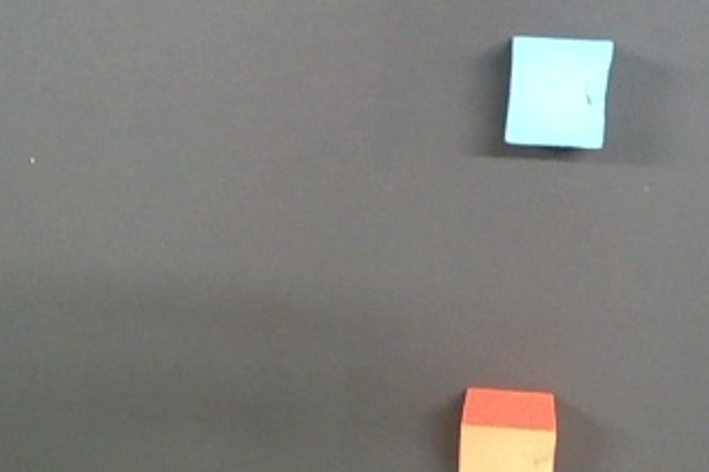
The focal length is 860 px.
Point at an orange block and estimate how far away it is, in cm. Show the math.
Position in the image: (508, 424)
Endpoints: (459, 451), (552, 457)
Size in pixels = √((552 − 459)² + (457 − 451)²) = 93 px
Actual size ≈ 6.1 cm
Depth = focal length × actual size ÷ size in pixels = 860 × 6.1 ÷ 93 = 56.4 cm
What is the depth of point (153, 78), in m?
0.594
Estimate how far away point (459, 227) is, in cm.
58.7
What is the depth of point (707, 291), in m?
0.572
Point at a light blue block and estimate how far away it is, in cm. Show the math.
Position in the image: (557, 74)
Endpoints: (556, 145), (562, 39)
Size in pixels = √((562 − 556)² + (145 − 39)²) = 106 px
Actual size ≈ 6.1 cm
Depth = focal length × actual size ÷ size in pixels = 860 × 6.1 ÷ 106 = 49.5 cm
